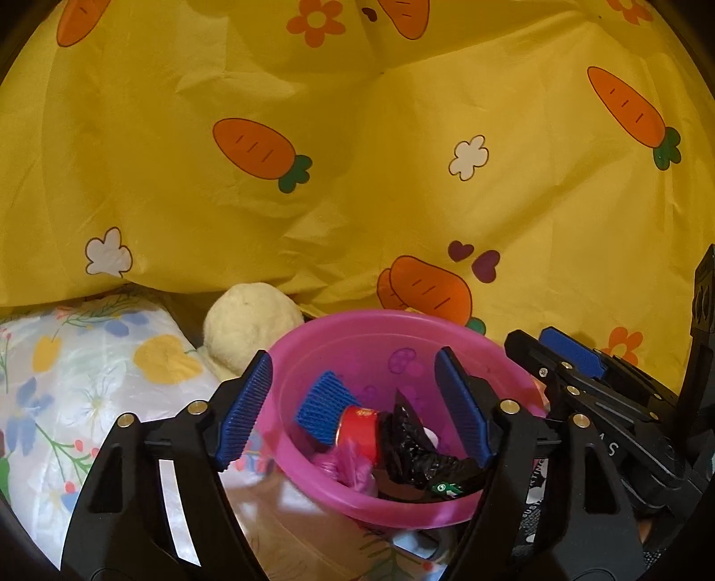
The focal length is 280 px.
[INFO] the cream plush ball seen at <250, 322> compared to the yellow carrot-print cloth seen at <358, 179>, nearer: the cream plush ball
[INFO] the crumpled black bag seen at <420, 461> distance from lens: 179 mm
[INFO] nearer the camera, the pink plastic basin seen at <380, 331> or the spot at pixel <248, 214>: the pink plastic basin seen at <380, 331>
[INFO] Distance (the cream plush ball seen at <250, 322>, the crumpled black bag seen at <420, 461>): 238 mm
[INFO] distance camera to the spot at pixel <313, 361>: 268 mm
[INFO] 3D dist the yellow carrot-print cloth seen at <358, 179> to the pink plastic basin seen at <380, 331>: 267 mm
[INFO] depth reading for the spot at pixel <345, 96>: 360 mm
